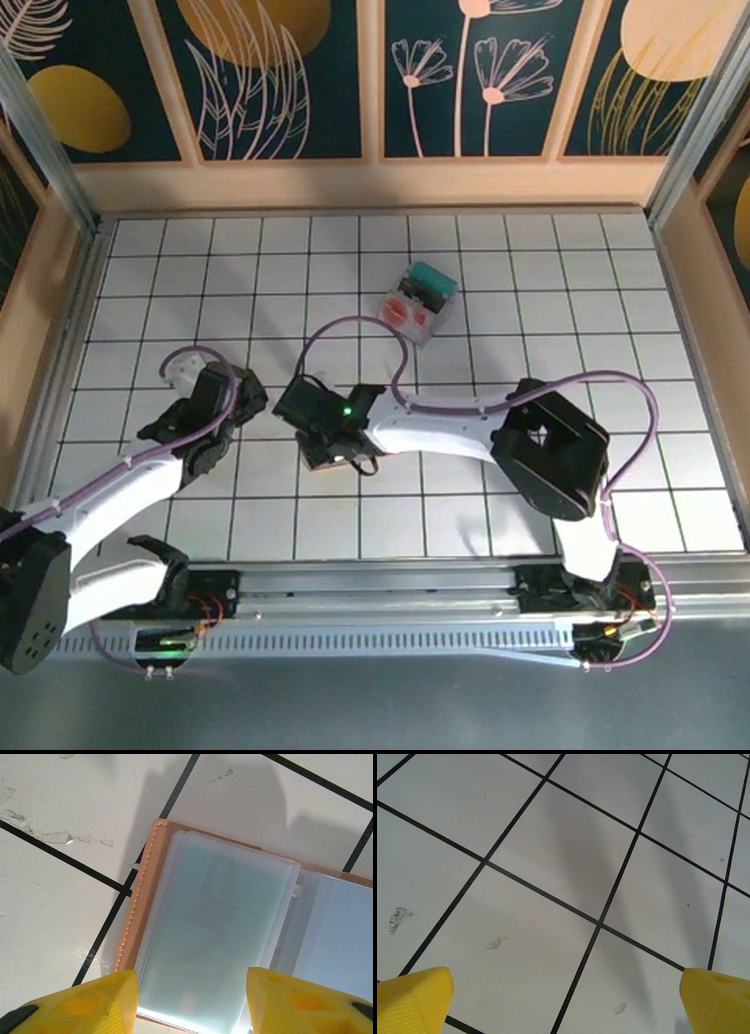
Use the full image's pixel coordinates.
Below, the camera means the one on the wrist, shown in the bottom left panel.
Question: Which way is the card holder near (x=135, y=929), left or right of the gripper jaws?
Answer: left

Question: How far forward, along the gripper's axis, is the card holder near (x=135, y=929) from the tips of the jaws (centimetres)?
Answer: 3.5

